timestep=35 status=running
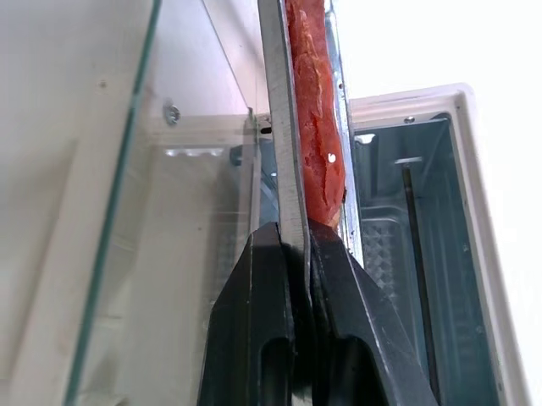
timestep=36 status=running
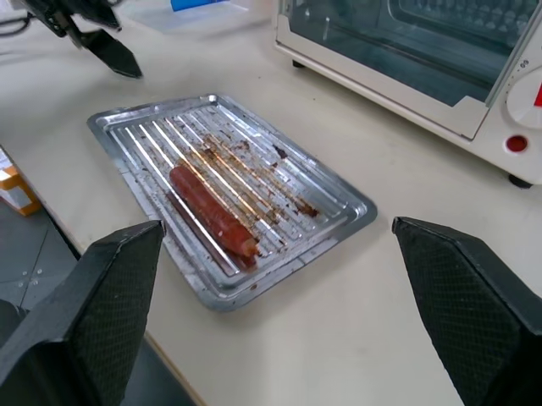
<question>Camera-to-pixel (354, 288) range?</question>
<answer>Pixel (354, 288) appears at a camera distance of 22.3 cm.</answer>
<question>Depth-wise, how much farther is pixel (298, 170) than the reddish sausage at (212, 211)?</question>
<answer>Seen from the camera, pixel (298, 170) lies further off than the reddish sausage at (212, 211) by about 5.5 cm.</answer>
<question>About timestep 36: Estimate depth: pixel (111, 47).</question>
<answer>The distance between the lens and pixel (111, 47) is 38.7 cm.</answer>
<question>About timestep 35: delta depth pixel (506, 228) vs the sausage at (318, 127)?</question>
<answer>Along the optical axis, pixel (506, 228) is offset behind the sausage at (318, 127) by 13.3 cm.</answer>
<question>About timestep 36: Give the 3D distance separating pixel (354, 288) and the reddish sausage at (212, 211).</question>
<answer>Measured point to point, pixel (354, 288) and the reddish sausage at (212, 211) are 11.2 cm apart.</answer>
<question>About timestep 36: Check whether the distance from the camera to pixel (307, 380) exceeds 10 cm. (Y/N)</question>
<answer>Y.</answer>
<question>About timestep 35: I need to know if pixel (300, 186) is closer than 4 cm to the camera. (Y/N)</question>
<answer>N.</answer>
